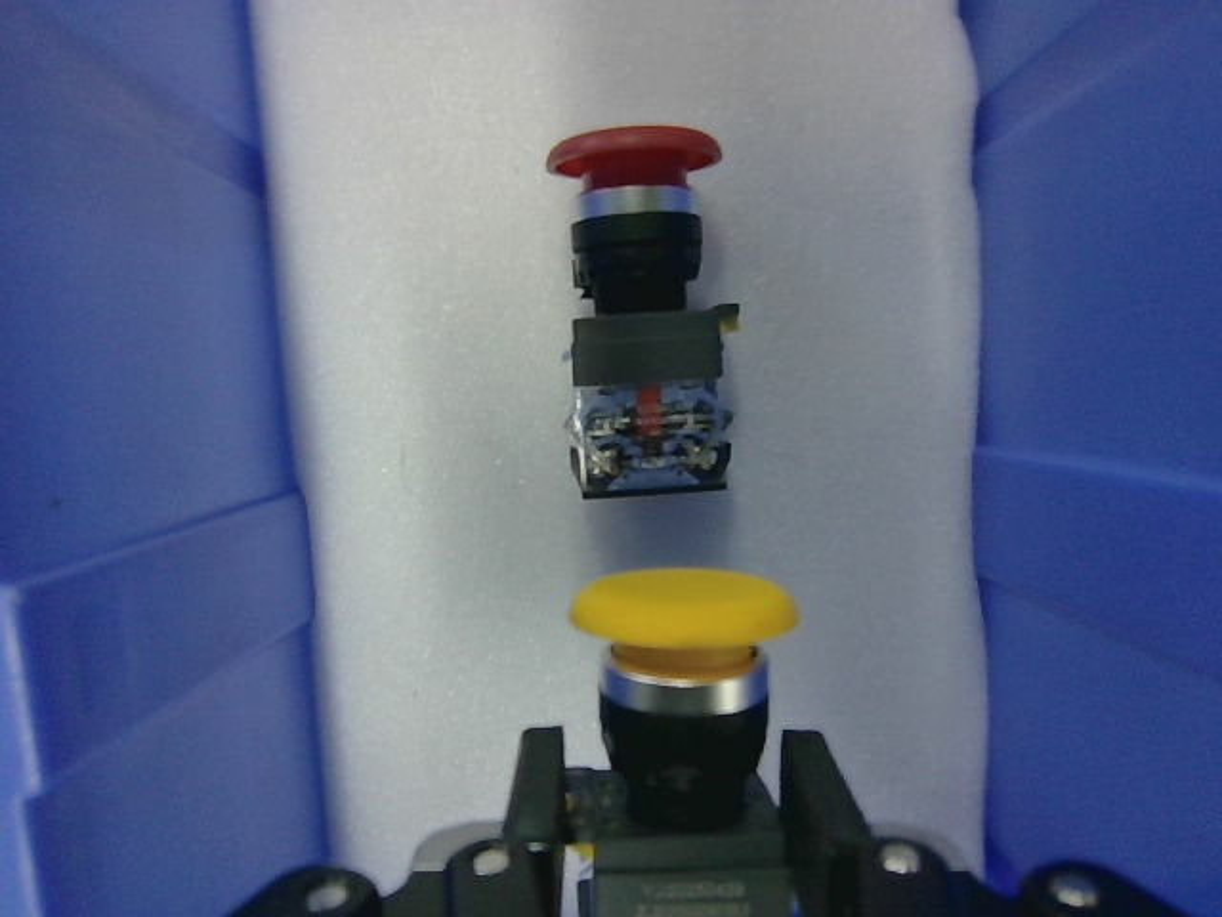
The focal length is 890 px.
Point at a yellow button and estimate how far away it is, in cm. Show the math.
Location: (680, 606)
Edges: (571, 608), (795, 608)
Apparent span = 795 − 571 = 224 px
Actual span ≈ 3.9 cm
Distance = focal length × actual span ÷ apparent span = 890 × 3.9 ÷ 224 = 15.5 cm
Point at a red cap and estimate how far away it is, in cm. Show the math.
Location: (652, 153)
Edges: (546, 161), (720, 153)
Apparent span = √((720 − 546)² + (161 − 153)²) = 174 px
Actual span ≈ 3.7 cm
Distance = focal length × actual span ÷ apparent span = 890 × 3.7 ÷ 174 = 18.9 cm
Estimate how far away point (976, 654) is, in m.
0.228
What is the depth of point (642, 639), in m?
0.143
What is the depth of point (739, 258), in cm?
21.9
